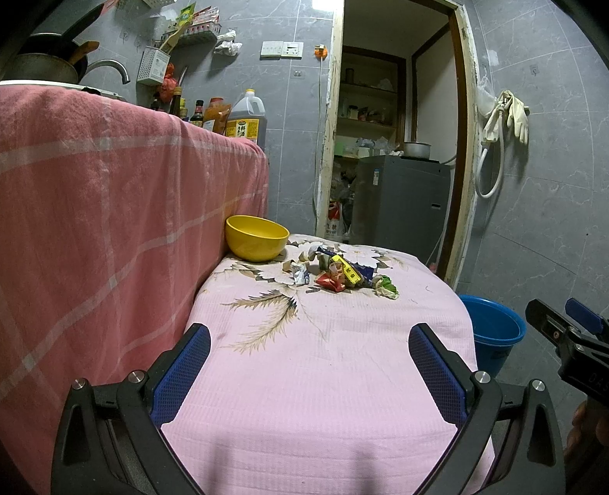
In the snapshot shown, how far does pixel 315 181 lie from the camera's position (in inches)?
36.42

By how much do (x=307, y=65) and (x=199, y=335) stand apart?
3.414 ft

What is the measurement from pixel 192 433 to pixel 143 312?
134 millimetres

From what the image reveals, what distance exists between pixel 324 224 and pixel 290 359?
0.78m

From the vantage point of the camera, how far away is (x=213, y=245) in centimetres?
41.2

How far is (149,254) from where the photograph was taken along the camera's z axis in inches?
8.12

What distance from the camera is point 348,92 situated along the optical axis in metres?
1.92

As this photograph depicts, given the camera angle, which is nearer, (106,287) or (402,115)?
(106,287)

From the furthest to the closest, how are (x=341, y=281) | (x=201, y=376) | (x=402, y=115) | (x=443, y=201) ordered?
(x=402, y=115) → (x=443, y=201) → (x=341, y=281) → (x=201, y=376)

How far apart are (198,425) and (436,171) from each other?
5.195ft

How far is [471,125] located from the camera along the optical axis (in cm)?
84.4

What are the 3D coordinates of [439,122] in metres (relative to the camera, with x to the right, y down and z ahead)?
(0.999, -0.951, 1.392)

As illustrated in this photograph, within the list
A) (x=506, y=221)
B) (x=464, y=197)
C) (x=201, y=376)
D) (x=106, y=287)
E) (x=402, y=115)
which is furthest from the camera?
(x=402, y=115)

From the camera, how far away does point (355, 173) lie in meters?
1.73

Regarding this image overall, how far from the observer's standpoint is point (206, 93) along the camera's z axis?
79.4 centimetres

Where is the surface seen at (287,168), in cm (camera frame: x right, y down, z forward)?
(-6.7, -31.3, 90.2)

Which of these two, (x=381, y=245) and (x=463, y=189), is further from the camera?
(x=381, y=245)

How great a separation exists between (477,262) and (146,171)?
133.6cm

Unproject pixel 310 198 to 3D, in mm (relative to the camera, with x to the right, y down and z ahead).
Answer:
(24, -197, 945)

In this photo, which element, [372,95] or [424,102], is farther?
[372,95]

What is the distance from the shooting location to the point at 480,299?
565 mm

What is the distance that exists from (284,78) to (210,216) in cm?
77.1

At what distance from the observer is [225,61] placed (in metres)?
0.75
